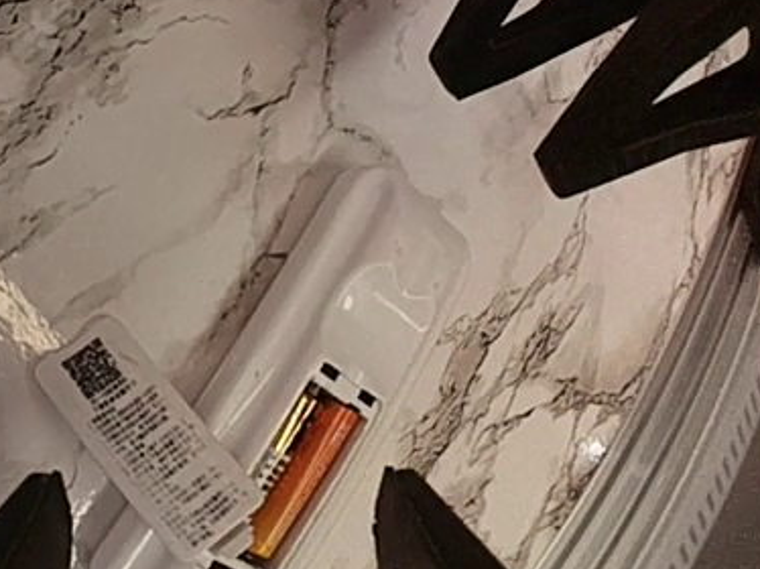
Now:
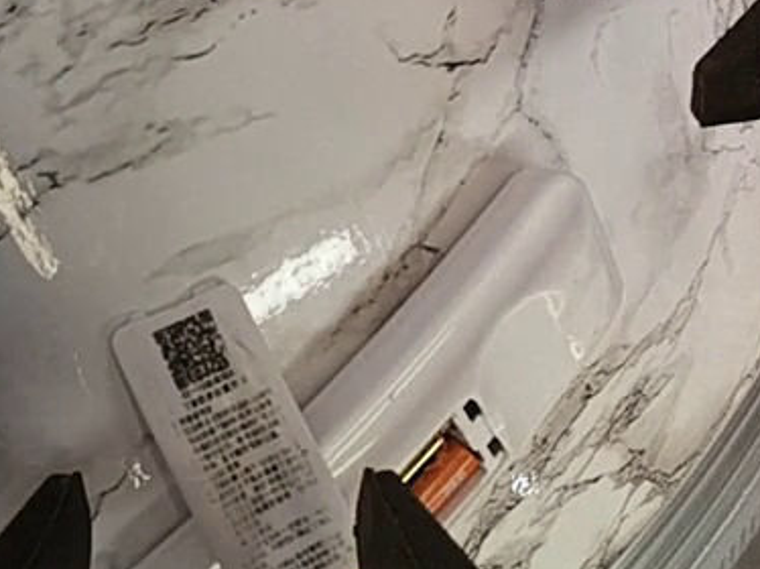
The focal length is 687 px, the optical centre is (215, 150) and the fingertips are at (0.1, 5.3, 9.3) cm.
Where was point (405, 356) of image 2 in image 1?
[261, 341]
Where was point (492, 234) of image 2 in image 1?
[319, 231]
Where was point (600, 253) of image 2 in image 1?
[425, 222]
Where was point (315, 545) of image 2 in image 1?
[217, 495]
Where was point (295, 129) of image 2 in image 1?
[134, 192]
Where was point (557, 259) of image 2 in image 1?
[378, 237]
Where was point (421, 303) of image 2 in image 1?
[270, 299]
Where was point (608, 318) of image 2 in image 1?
[451, 272]
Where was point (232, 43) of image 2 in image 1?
[69, 144]
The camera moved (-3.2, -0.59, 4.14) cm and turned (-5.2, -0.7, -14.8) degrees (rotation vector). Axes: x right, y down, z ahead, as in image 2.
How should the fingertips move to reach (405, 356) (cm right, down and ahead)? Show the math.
Same point in image 1: (261, 341)
Lens distortion: noticeable, but triangulation still works here
Without the rotation = (261, 341) rotated by (5.2, 0.7, 14.8) degrees = (227, 282)
Parallax in x = 227 - 405 = -178 px
Pixels from centre = 227 - 215 = 12 px
Depth = (focal length × move right - pixels from centre × move ahead) / parallax = (687 × (-3.2) - 12 × 4.14) / (-178) = (-2198.4 - 49.68) / (-178) = -2248.08 / (-178) = 12.6 cm
Right of the camera ≈ 3.7 cm
Down from the camera ≈ 4.0 cm
Offset = (right, down, depth) - fingertips = (3.7, 4.0, 12.6) - (0.1, 5.3, 9.3) = (3.6, -1.3, 3.3) cm
Between the fingers? no
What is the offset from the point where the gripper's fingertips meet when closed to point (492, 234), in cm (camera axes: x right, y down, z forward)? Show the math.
Same point in image 1: (319, 231)
Lens distortion: too large to triangulate
Depth by eye ≈ 13.1 cm
Right of the camera ≈ 5.6 cm
Down from the camera ≈ 1.7 cm
Offset = (right, down, depth) - fingertips = (5.6, 1.7, 13.1) - (0.1, 5.3, 9.3) = (5.5, -3.6, 3.8) cm
Between the fingers? no
